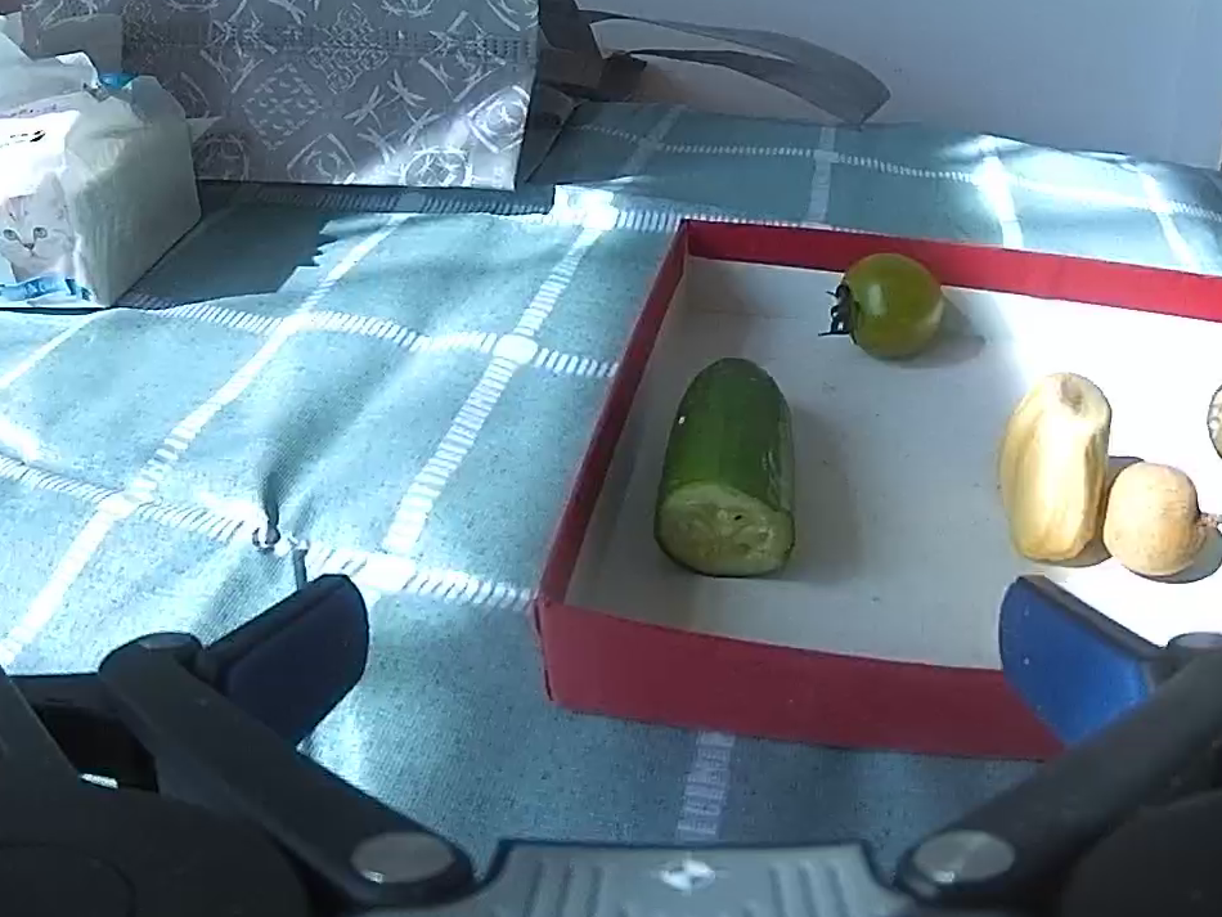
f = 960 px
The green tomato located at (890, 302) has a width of 3.5 centimetres.
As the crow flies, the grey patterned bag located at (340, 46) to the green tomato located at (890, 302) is 27.6 centimetres.
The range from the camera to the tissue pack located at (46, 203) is 30.2 centimetres.
